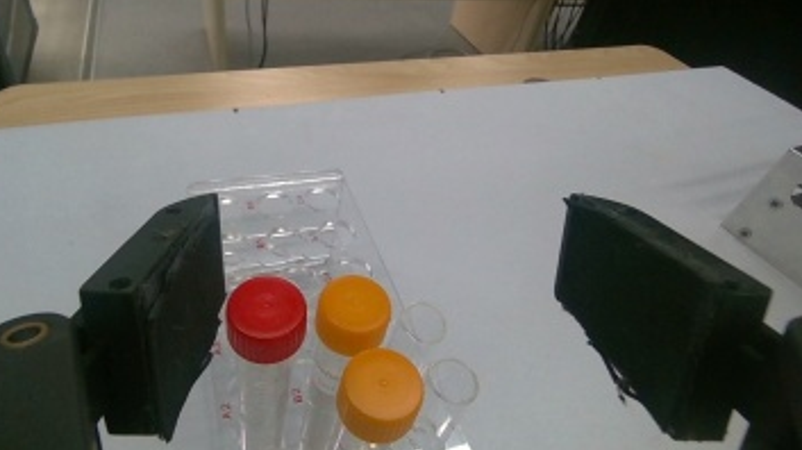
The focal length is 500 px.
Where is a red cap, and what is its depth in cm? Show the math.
Position in the image: (264, 303)
Edge pixels: (266, 278), (266, 362)
Apparent size = 362 - 278 = 84 px
Physical size ≈ 2.2 cm
Depth = focal length × physical size / apparent size = 500 × 2.2 / 84 = 13.1 cm
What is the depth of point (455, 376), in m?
0.26
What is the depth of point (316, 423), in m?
0.16
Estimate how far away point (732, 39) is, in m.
1.09
